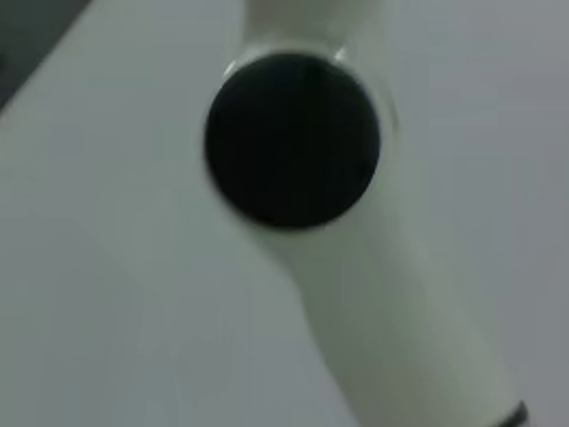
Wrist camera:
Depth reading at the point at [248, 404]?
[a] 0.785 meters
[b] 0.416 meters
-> [a] 0.785 meters
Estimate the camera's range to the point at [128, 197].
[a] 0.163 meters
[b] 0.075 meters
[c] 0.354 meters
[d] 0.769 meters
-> [d] 0.769 meters
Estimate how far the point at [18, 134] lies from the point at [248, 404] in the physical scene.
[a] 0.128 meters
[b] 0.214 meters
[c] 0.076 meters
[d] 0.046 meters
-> [b] 0.214 meters
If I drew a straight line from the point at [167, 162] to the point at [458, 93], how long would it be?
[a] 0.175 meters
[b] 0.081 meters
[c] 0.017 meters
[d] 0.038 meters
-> [a] 0.175 meters
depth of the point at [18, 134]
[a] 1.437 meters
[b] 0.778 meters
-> [b] 0.778 meters
